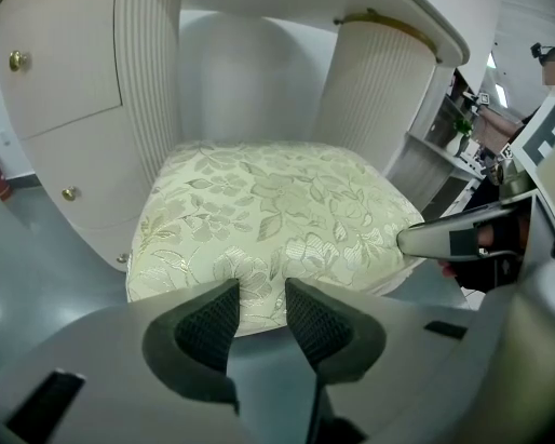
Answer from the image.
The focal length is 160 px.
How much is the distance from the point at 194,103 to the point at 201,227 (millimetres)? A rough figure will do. 755mm
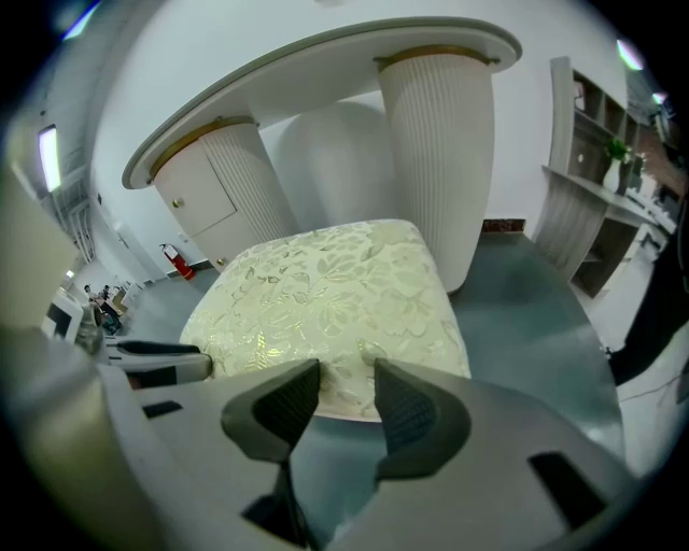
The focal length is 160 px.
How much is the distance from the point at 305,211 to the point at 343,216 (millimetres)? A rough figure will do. 213mm
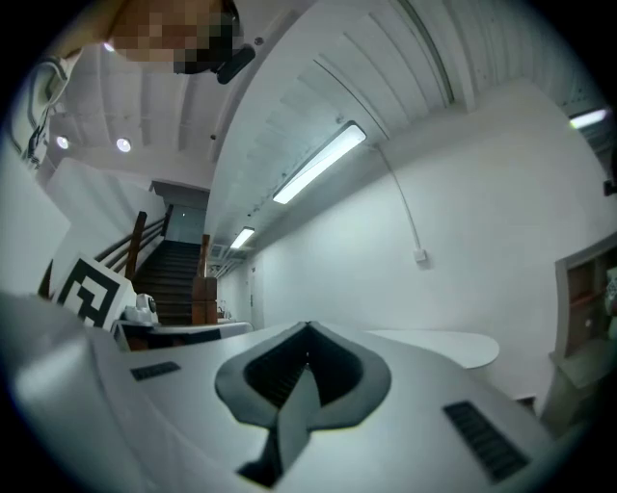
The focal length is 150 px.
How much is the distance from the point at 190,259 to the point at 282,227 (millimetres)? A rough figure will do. 2398mm
